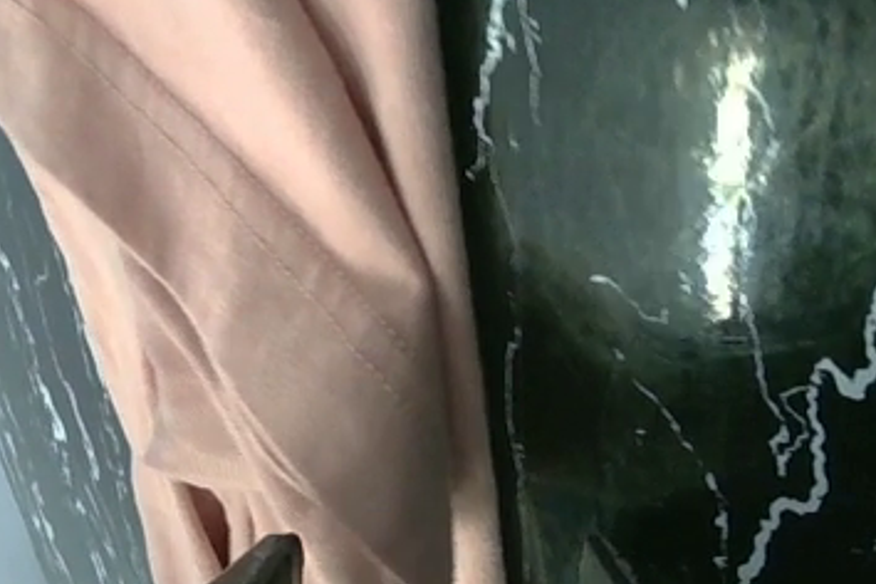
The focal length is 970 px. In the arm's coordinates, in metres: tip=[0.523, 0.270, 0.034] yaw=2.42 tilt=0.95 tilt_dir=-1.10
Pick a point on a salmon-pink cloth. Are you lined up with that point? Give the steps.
Salmon-pink cloth: at (196, 3)
Going straight down, the gripper lands at: (438, 549)
Offset right in the picture: about -0.056 m
Offset up in the picture: about 0.072 m
Picture right, in the arm's axes = (cos(yaw), sin(yaw)) = (cos(2.42), sin(2.42)) = (-0.751, 0.661)
Picture up, in the arm's axes = (-sin(yaw), cos(yaw)) = (-0.661, -0.751)
Move = offset right * picture right + offset up * picture up = -0.056 * (-0.751, 0.661) + 0.072 * (-0.661, -0.751) = (-0.006, -0.091) m
Goal = tip + move = (0.523, 0.270) + (-0.006, -0.091) = (0.517, 0.179) m
Length of the move = sqrt((-0.006)^2 + (-0.091)^2) = 0.091 m
Lined up (within 0.02 m)? 0.091 >= 0.02, so no
